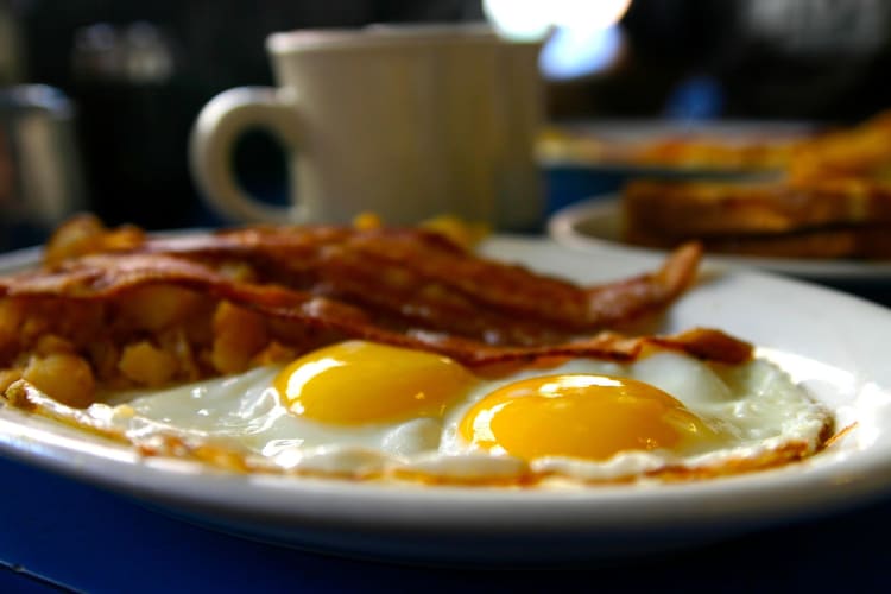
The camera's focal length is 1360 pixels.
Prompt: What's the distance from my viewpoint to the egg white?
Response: approximately 24.4 centimeters

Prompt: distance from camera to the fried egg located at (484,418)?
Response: approximately 24.3 centimeters

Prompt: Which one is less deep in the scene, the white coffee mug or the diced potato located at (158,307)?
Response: the diced potato

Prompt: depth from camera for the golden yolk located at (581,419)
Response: approximately 23.6 centimeters

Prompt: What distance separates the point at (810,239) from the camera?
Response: approximately 40.6 centimeters

